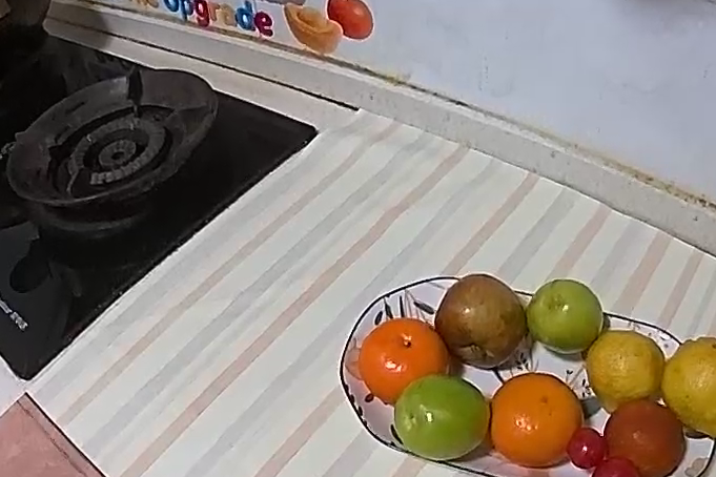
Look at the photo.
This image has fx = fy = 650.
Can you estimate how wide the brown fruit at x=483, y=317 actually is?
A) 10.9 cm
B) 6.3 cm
B
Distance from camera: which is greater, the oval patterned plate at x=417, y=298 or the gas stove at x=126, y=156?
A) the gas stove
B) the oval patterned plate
A
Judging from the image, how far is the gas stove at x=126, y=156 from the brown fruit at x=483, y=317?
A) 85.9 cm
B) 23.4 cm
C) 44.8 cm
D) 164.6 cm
C
